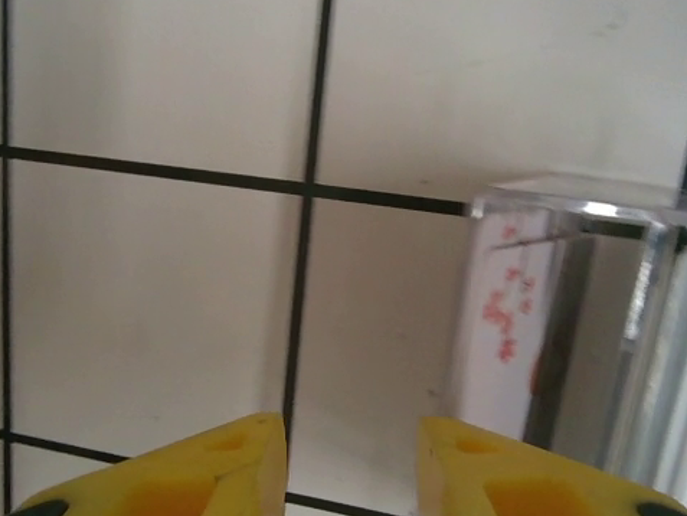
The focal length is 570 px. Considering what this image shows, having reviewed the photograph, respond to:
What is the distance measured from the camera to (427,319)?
16.6 centimetres

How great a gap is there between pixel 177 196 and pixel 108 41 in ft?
0.164

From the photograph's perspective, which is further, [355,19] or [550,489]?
[355,19]

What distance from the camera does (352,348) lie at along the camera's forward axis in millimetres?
172

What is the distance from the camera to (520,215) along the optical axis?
0.154 metres

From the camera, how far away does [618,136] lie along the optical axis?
14.7cm

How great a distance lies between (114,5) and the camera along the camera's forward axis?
0.163 metres

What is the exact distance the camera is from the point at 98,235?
0.179 meters

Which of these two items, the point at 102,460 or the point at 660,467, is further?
the point at 102,460

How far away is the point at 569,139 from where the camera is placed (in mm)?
149

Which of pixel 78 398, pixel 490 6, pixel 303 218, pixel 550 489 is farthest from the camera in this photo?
pixel 78 398

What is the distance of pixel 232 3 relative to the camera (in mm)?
157

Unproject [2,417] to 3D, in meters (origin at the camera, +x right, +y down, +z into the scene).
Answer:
(-0.120, 0.056, 0.200)

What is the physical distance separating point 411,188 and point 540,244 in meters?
0.038

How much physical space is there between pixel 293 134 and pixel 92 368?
0.103m

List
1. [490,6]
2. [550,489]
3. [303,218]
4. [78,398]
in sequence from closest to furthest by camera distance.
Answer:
[550,489], [490,6], [303,218], [78,398]

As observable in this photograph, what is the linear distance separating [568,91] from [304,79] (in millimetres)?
71

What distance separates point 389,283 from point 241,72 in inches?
2.91

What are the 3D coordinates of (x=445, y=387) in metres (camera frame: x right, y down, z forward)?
(0.030, 0.038, 0.169)

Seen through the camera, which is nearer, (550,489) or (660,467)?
(550,489)

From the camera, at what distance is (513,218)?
155 mm

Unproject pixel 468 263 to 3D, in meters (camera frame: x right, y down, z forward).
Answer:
(0.035, 0.001, 0.160)
